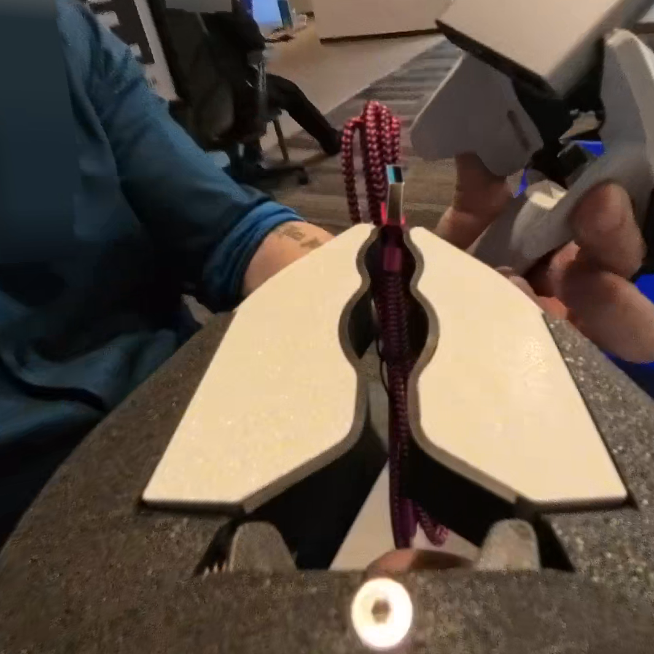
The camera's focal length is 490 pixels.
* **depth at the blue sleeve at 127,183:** 455 mm
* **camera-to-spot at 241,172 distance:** 2711 mm
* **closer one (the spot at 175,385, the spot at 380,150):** The spot at 175,385
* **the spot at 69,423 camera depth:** 444 mm
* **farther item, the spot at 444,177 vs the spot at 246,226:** The spot at 444,177
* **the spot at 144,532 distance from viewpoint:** 68 mm
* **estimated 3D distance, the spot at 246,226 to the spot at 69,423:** 213 mm
